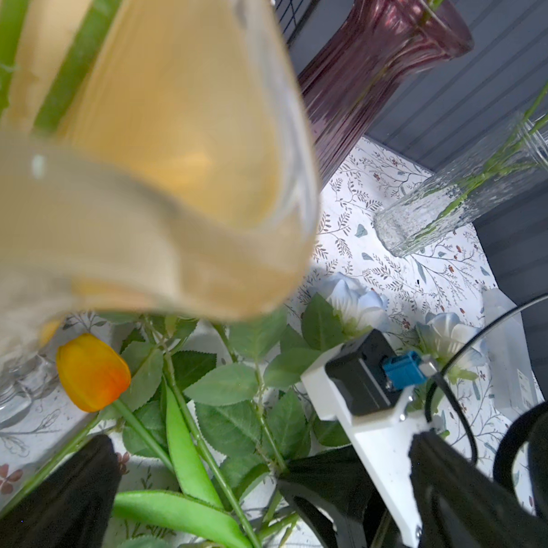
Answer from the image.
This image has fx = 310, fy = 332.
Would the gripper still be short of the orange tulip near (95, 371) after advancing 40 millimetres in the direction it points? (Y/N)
Y
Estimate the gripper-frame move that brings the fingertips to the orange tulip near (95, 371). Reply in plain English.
Go 96 millimetres left, 40 millimetres down and 72 millimetres forward.
